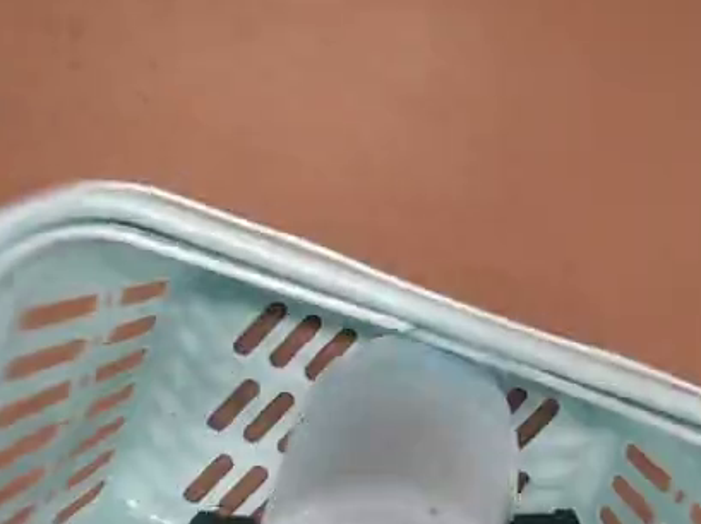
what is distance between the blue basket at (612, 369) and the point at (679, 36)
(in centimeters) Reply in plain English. Straight-line distance, the blue basket at (612, 369) to the point at (679, 36): 21.2 cm.
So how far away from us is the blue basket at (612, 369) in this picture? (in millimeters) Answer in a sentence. The camera is separated from the blue basket at (612, 369) by 176 mm.
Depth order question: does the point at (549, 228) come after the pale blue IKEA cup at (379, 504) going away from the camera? Yes.
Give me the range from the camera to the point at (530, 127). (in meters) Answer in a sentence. The depth of the point at (530, 127) is 0.320 m.
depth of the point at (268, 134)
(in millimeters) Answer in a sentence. The point at (268, 134) has a depth from the camera of 328 mm.
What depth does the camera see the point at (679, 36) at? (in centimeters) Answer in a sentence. The point at (679, 36) lies at roughly 31.2 cm from the camera.
